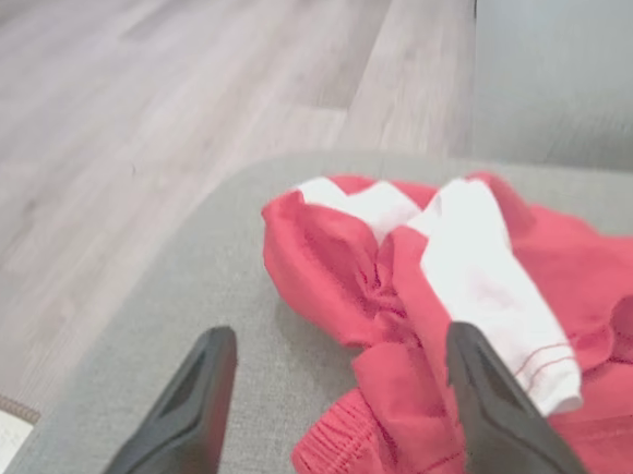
Point (187, 118) sits 120.7 centimetres from the camera.
Between point (326, 19) and point (484, 276), the distance is 164.2 centimetres.
From the camera's viewpoint, the closer of point (326, 19) and point (370, 311) is point (370, 311).
Between point (525, 219) and point (484, 276), the one lying at greater depth is point (525, 219).
Point (104, 410) has a depth from the camera of 23.3 centimetres.
Relative to the camera, point (276, 192) sits at a depth of 36.4 centimetres.
The vector from point (104, 410) to point (187, 118) has a length of 104.6 centimetres.
Measured in 3D, the distance from point (276, 192) to point (370, 311) is 17.8 centimetres.
